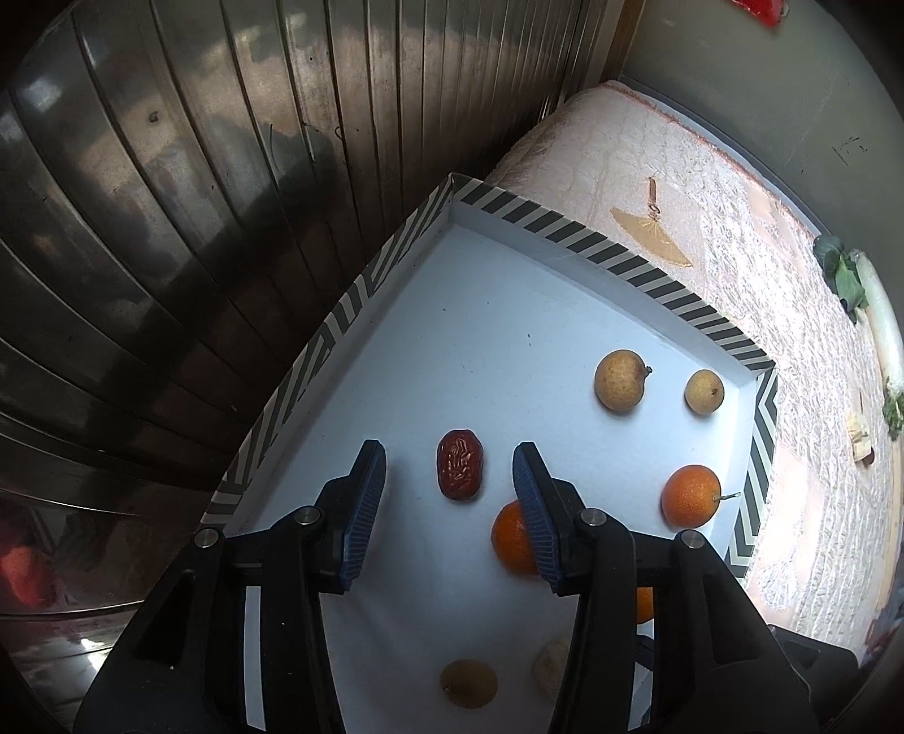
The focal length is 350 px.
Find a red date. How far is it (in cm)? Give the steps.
Pixel: (459, 452)
Endpoints: (460, 429), (460, 499)
Size in pixels = 499 − 429 = 70 px
Physical size ≈ 2.8 cm
Depth = focal length × physical size / size in pixels = 350 × 2.8 / 70 = 14.0 cm
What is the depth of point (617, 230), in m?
0.210
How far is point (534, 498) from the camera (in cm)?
9.1
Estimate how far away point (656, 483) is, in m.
0.146
